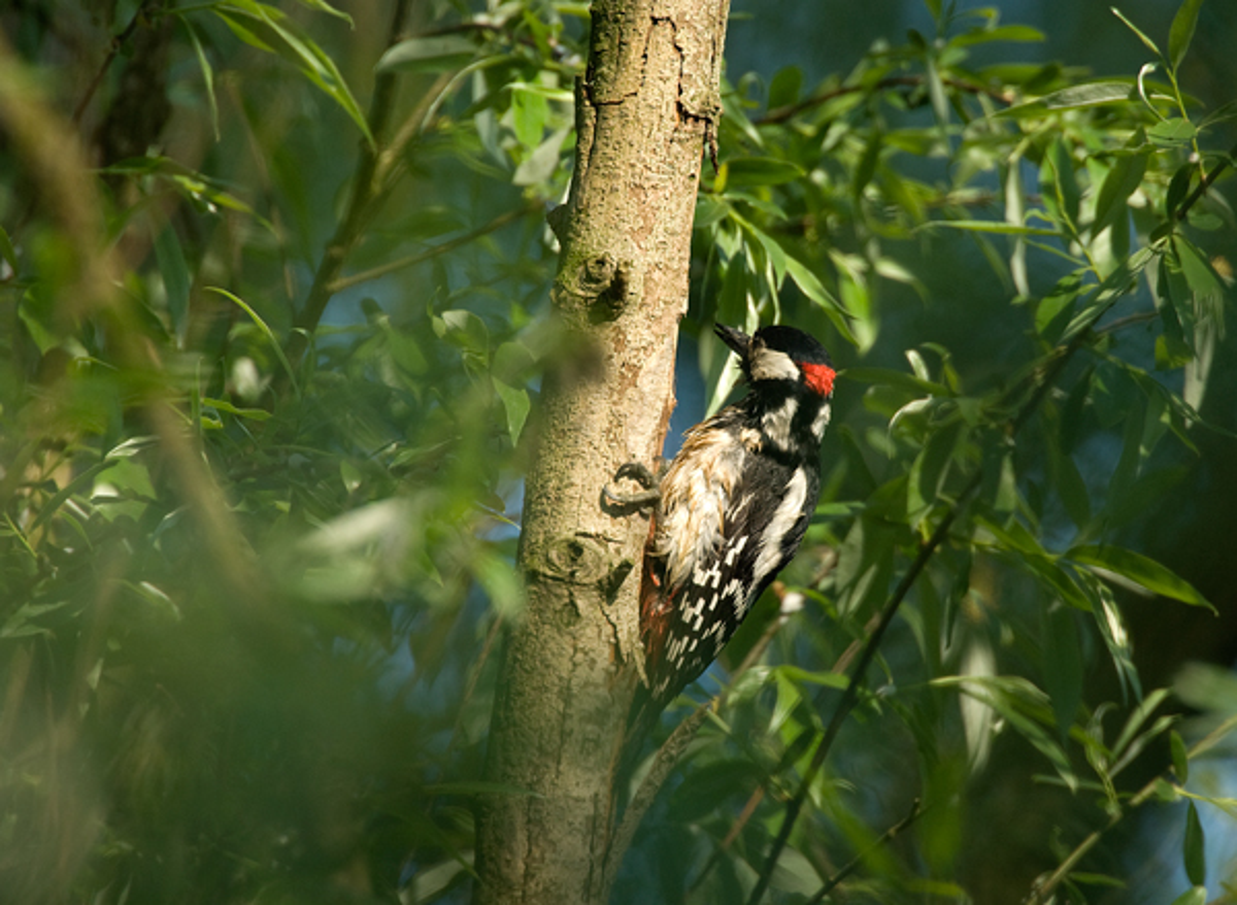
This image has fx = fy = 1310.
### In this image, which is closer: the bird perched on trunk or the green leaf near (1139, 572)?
The green leaf.

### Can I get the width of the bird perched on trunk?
9.1 cm.

